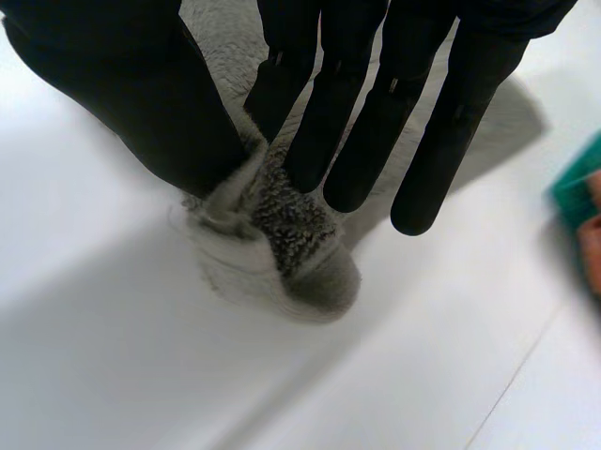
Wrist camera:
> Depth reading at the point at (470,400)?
20.4 cm.
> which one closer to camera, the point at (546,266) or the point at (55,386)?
The point at (55,386).
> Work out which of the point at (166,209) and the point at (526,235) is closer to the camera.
The point at (166,209).
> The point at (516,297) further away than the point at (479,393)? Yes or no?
Yes.
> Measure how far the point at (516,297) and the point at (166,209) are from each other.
22.1 cm.
